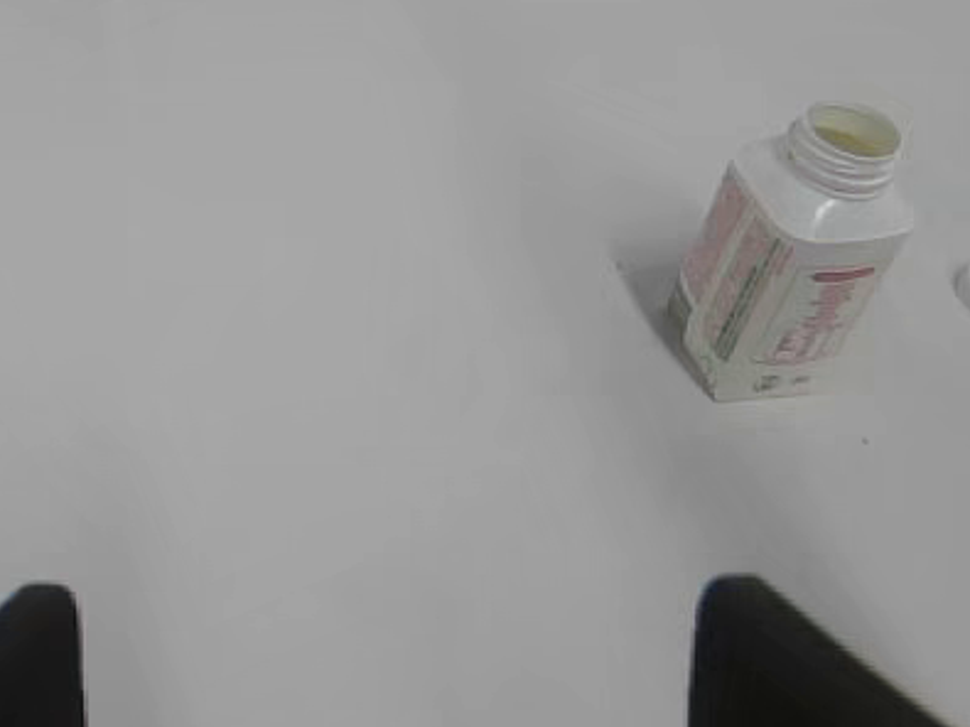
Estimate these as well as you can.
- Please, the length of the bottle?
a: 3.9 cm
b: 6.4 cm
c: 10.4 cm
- c: 10.4 cm
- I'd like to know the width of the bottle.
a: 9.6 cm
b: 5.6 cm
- b: 5.6 cm
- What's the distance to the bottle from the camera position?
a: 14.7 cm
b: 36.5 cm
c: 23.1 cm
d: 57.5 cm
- b: 36.5 cm
